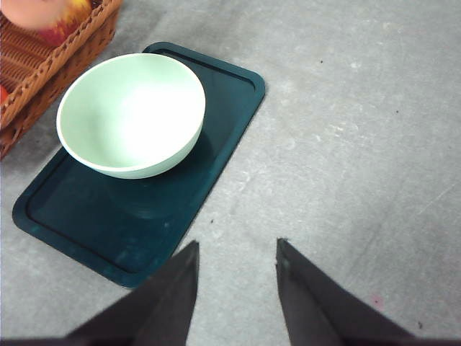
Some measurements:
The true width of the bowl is 133 mm.
